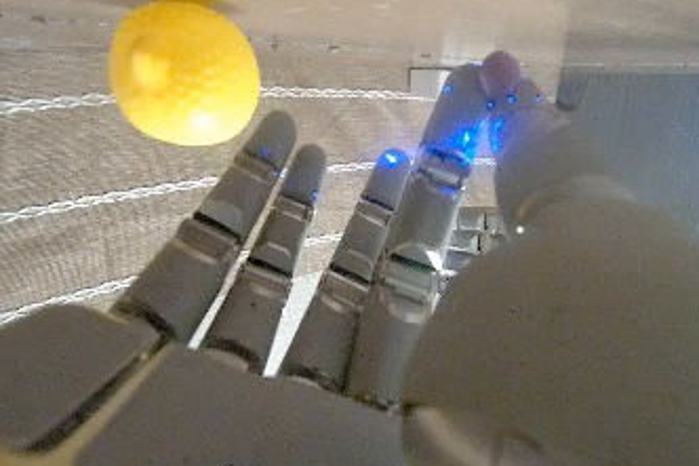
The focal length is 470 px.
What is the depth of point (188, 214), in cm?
62.3
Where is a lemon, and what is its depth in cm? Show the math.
Pixel: (182, 55)
Edges: (110, 73), (257, 73)
Apparent span = 257 - 110 = 147 px
Actual span ~ 5.9 cm
Distance from the camera = focal length * actual span / apparent span = 470 * 5.9 / 147 = 18.9 cm
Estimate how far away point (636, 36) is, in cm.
26.1
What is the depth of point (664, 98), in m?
1.378
